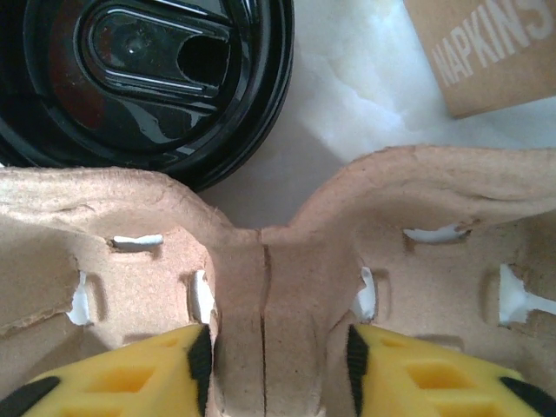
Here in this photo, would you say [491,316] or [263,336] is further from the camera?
[491,316]

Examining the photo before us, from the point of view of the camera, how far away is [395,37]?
110 millimetres

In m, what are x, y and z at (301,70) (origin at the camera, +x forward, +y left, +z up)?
(0.115, -0.008, 0.048)

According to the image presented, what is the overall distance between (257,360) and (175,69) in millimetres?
84

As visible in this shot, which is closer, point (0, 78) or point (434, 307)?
point (0, 78)

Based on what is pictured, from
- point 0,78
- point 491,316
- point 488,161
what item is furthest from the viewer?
point 491,316

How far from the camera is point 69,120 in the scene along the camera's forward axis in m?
0.10

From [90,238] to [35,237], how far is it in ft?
0.06

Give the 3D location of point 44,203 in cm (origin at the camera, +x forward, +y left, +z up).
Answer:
(8.3, 5.7, 0.2)

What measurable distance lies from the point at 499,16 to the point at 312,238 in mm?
60

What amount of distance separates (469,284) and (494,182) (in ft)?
0.20

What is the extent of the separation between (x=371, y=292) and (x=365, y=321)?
1.1 centimetres

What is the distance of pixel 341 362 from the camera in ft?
0.31

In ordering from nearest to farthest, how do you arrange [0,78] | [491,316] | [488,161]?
[488,161] → [0,78] → [491,316]

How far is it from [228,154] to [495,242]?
95mm

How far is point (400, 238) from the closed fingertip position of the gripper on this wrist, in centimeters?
5.5

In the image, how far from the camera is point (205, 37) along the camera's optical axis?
0.10 metres

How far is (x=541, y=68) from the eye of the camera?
6.4 cm

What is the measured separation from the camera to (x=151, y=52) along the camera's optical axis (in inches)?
3.95

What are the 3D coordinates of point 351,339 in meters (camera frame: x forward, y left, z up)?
(0.087, -0.019, -0.033)

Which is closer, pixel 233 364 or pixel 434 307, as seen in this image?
pixel 233 364

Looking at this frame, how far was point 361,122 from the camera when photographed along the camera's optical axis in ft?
0.38

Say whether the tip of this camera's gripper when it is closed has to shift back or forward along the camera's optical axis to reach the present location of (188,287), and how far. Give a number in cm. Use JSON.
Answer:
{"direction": "forward", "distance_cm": 3.7}

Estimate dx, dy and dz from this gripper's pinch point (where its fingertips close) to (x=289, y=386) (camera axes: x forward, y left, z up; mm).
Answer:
(-9, -2, -8)

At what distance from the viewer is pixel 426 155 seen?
72 millimetres

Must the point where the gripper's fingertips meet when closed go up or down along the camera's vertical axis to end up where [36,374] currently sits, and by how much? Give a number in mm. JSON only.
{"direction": "down", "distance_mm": 27}

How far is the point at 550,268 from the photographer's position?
0.355ft
